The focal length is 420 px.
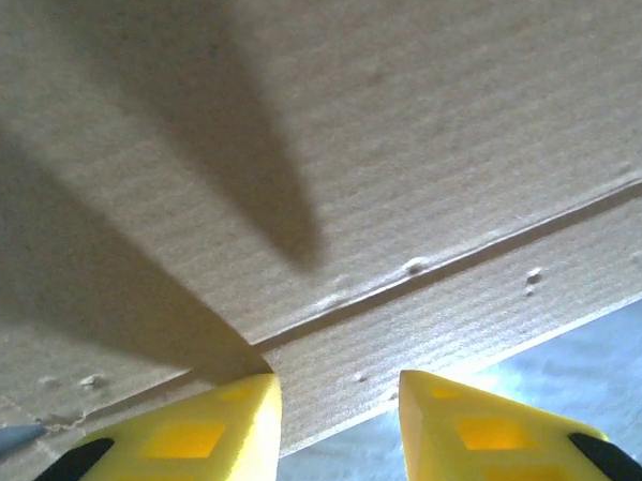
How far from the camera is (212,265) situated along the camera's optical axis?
75 millimetres

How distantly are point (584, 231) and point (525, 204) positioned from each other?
0.84 inches

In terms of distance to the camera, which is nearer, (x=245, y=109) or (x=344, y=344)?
(x=245, y=109)

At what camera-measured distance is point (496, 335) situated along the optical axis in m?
0.107

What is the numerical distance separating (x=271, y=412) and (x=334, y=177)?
0.048 meters

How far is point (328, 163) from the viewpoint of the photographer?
0.070 m

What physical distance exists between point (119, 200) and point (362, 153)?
3.9 centimetres

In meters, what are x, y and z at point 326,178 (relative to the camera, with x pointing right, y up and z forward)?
(0.001, 0.011, 0.072)

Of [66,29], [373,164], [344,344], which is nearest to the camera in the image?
[66,29]

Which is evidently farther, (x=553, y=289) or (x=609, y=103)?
(x=553, y=289)

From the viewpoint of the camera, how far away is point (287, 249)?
77 mm

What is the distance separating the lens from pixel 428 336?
0.331 feet

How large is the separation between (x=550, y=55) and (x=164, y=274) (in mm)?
76

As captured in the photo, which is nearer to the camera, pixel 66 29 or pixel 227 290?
pixel 66 29

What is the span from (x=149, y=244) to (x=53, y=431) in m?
0.050

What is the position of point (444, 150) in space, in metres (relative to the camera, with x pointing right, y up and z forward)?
(0.022, 0.016, 0.074)

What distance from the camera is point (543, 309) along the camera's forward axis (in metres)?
0.107

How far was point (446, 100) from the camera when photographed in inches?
2.73

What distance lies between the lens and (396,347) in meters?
0.100

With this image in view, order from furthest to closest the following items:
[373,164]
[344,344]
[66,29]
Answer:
1. [344,344]
2. [373,164]
3. [66,29]

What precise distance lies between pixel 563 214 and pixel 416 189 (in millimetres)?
38

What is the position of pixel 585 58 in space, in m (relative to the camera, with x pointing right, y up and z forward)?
(0.046, 0.032, 0.071)

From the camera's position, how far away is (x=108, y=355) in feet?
0.264
